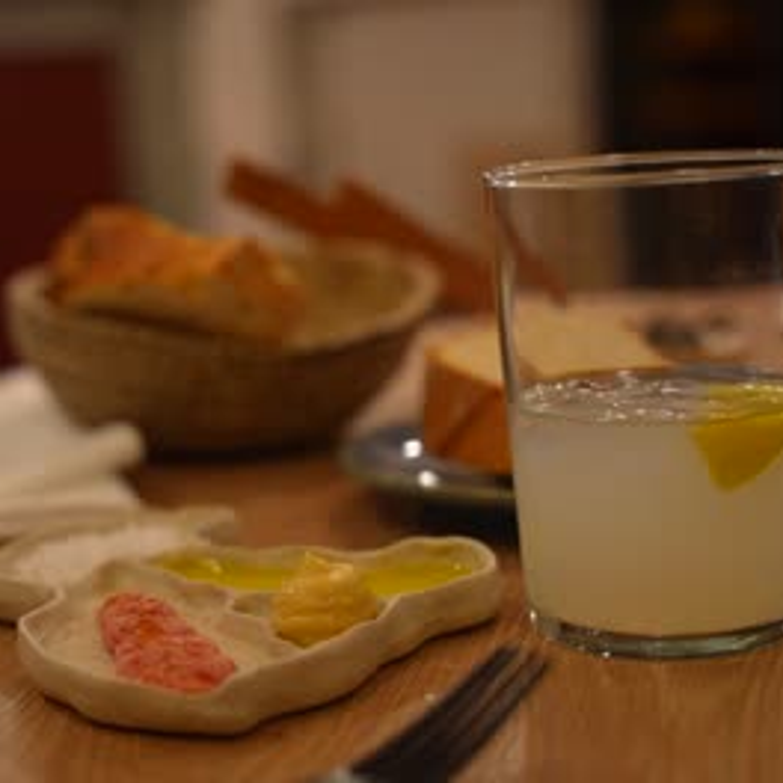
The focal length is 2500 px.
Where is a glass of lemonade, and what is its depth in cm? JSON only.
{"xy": [662, 392], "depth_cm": 66.8}
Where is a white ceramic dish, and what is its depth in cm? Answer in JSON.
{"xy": [232, 630], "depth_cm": 65.2}
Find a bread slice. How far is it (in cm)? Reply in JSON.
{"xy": [176, 277], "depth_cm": 85.9}
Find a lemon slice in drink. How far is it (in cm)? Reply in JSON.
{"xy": [751, 428], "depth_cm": 64.2}
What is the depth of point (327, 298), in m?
0.979
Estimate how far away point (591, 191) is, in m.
0.669
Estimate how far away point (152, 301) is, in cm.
86.5
